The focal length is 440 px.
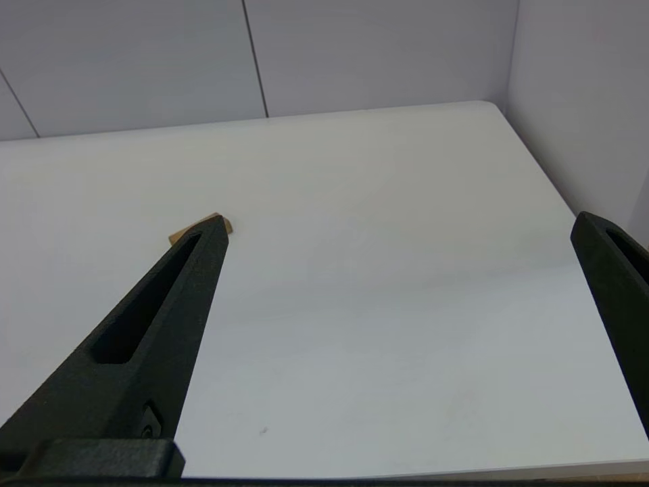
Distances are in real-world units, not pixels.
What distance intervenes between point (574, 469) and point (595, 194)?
26.6cm

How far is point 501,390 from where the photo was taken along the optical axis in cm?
28.3

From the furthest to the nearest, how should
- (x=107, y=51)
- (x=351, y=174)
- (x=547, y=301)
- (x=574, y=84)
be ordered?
(x=107, y=51) > (x=351, y=174) > (x=574, y=84) > (x=547, y=301)

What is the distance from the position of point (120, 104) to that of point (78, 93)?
6.3 centimetres

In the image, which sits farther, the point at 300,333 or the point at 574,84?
the point at 574,84

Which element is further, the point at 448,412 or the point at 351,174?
the point at 351,174

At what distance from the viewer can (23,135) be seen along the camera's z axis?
752 mm

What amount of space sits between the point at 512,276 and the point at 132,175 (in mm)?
496

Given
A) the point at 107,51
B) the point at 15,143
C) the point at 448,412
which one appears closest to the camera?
the point at 448,412

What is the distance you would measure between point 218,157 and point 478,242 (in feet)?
1.244

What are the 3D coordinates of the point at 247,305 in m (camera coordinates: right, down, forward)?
(-0.065, 0.053, 0.380)

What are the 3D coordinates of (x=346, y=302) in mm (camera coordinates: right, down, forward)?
(19, 50, 368)

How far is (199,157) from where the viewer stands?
0.624 m

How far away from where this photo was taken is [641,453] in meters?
0.237

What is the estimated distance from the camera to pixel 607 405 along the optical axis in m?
0.263

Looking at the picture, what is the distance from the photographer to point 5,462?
0.214 feet

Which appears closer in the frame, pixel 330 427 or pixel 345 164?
pixel 330 427

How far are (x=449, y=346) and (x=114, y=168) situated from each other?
0.523m

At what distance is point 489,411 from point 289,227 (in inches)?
10.62

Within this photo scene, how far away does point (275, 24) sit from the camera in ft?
2.052

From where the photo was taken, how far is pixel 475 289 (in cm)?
36.0

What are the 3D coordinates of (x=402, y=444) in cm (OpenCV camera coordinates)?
(4.8, 12.4, 26.5)

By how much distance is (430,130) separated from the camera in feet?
2.003
